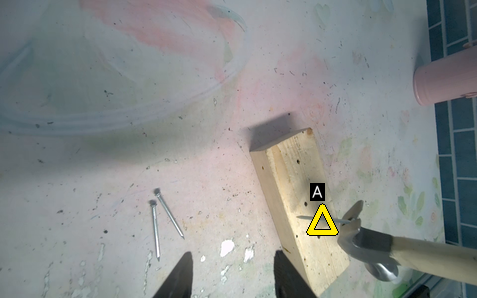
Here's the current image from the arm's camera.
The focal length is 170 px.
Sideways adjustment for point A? 11.6 cm right
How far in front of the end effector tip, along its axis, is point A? approx. 9.8 cm
